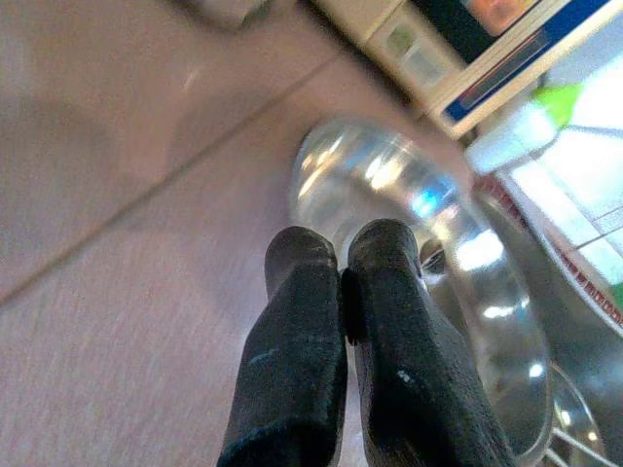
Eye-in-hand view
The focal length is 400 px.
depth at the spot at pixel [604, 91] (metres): 0.437
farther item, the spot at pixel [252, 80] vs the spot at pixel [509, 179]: spot at pixel [509, 179]
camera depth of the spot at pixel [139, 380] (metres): 0.114
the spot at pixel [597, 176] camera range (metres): 0.492
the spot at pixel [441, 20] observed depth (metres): 0.301
